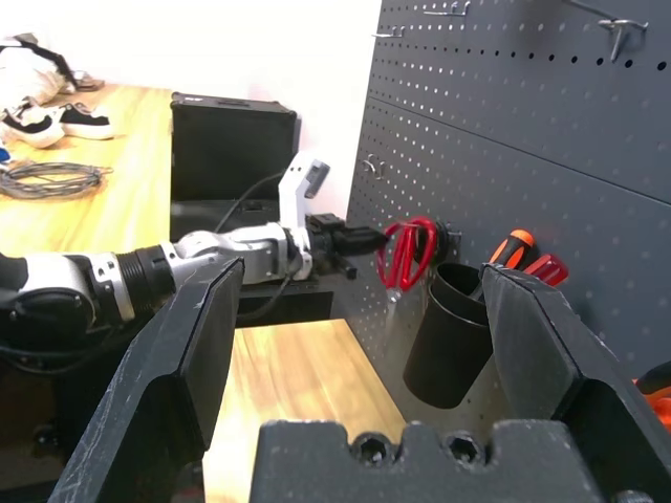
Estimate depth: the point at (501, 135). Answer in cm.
41.7
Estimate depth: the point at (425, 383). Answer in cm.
36.9
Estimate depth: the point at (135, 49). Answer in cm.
185.8
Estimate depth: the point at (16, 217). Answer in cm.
78.6
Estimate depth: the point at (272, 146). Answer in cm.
158.5
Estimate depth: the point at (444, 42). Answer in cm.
49.8
